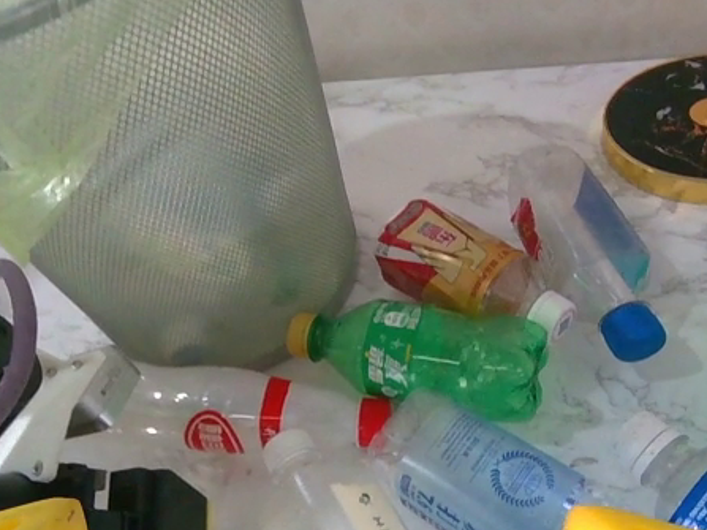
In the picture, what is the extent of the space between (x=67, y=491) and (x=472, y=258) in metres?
0.261

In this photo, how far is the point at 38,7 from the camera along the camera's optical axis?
0.738 feet

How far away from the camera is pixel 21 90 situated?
234mm

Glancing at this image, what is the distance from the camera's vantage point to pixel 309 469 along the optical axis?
32.0cm

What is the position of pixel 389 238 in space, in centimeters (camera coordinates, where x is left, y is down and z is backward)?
(-2.4, -1.8, -42.5)

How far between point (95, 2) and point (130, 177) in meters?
0.084

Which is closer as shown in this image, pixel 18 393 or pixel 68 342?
pixel 18 393

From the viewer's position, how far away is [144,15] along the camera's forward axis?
0.247 metres

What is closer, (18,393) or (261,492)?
(18,393)

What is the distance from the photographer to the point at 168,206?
313mm

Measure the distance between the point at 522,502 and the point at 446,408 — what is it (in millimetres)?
63

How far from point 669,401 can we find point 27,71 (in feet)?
1.194

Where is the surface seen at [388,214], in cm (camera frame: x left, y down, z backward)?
(-2.8, -4.1, -52.1)

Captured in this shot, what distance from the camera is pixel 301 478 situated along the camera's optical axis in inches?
12.33

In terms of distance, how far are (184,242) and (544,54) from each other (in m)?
0.446

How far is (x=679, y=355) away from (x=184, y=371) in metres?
0.305

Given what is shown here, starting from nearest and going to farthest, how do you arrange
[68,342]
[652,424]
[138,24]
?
1. [138,24]
2. [652,424]
3. [68,342]

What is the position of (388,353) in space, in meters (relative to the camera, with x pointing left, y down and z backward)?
(-0.020, 0.052, -0.361)

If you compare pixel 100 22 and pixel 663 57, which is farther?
pixel 663 57

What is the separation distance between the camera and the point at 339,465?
1.102 feet

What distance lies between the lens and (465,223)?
41.7cm

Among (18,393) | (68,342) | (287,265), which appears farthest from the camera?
(68,342)

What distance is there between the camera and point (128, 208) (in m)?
0.303
